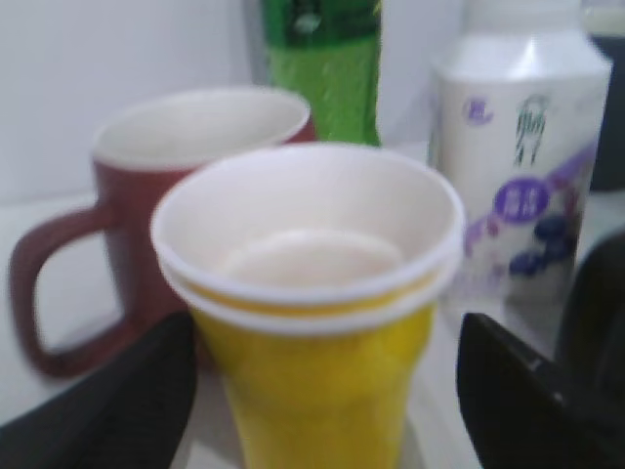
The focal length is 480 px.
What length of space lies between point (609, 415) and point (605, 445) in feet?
0.04

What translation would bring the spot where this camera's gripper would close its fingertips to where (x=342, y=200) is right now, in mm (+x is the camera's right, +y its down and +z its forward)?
(6, -37, 10)

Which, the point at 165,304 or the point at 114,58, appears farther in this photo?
the point at 114,58

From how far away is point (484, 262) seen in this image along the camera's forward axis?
19.1 centimetres

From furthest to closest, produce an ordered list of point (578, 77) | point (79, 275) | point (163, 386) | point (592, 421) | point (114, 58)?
point (114, 58)
point (79, 275)
point (578, 77)
point (163, 386)
point (592, 421)

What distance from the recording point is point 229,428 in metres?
0.16

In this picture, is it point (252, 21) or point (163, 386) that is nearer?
point (163, 386)

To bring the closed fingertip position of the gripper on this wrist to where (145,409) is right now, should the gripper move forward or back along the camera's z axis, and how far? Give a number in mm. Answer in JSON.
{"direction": "back", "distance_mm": 30}

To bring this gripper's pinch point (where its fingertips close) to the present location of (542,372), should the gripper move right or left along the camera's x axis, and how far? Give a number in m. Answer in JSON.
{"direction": "right", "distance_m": 0.040}

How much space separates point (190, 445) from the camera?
6.12 inches

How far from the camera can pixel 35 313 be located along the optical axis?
0.15 m

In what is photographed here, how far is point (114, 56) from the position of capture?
0.973 ft

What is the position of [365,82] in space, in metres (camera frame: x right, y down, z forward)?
(0.026, -0.066, 0.235)

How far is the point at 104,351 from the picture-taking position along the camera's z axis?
173mm

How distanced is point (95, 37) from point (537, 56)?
247 millimetres

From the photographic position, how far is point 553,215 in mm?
180

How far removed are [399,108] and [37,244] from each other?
266 mm

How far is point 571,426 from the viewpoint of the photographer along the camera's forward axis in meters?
0.07

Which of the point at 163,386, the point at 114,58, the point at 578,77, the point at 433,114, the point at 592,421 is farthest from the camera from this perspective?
the point at 114,58

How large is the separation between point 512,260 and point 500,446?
0.11m

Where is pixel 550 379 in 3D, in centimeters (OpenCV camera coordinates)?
(4.2, 2.9, 8.6)

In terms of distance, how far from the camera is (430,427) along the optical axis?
0.15 metres

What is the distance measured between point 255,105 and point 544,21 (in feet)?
0.35

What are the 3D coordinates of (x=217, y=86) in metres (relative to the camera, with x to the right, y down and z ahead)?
(-0.063, -0.087, 0.317)

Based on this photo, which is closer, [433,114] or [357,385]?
[357,385]

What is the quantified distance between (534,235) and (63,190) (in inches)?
11.58

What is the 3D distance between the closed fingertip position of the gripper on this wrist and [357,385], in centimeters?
3.0
